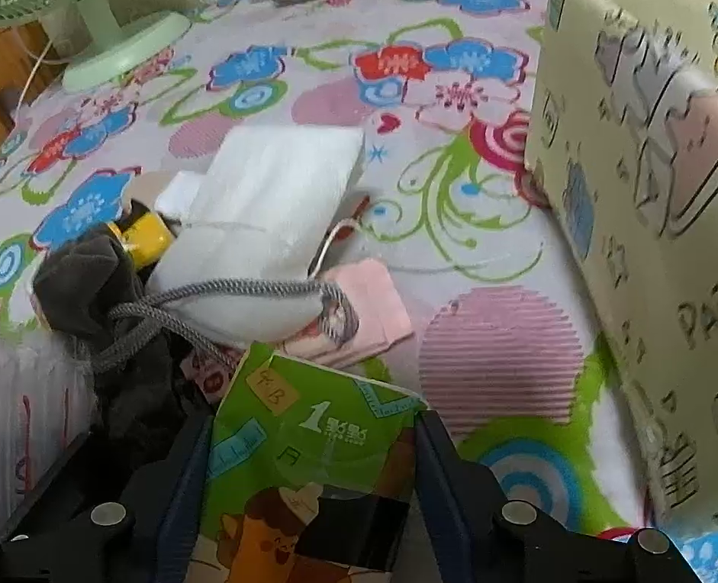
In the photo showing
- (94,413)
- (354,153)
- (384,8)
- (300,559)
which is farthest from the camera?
(384,8)

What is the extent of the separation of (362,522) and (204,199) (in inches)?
4.98

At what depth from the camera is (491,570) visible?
2.62 inches

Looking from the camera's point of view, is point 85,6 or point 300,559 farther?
point 85,6

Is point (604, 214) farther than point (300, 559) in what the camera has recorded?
Yes

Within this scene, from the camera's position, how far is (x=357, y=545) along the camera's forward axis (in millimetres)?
99

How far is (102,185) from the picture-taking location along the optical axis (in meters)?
0.272

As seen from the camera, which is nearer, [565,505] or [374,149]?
[565,505]

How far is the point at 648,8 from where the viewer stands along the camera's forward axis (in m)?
0.119

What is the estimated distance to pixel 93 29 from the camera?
420 millimetres

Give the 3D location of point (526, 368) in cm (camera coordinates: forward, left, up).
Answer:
(14.8, -5.6, -2.5)

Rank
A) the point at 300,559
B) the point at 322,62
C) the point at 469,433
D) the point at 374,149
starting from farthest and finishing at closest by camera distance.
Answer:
the point at 322,62
the point at 374,149
the point at 469,433
the point at 300,559

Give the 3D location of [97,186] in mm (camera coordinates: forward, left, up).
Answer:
(274, 174, 72)

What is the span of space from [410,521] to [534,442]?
45 millimetres

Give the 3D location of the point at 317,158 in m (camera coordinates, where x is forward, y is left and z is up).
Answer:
(0.161, 0.014, 0.047)

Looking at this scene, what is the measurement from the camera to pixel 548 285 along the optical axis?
0.544 feet

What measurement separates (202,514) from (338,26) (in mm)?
387

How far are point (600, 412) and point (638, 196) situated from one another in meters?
0.070

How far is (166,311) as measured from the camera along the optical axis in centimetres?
13.9

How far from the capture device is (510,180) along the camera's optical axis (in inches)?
8.01

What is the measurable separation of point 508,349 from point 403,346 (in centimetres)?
3.7

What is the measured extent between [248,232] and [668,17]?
6.77 inches

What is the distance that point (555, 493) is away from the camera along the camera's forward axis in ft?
0.398
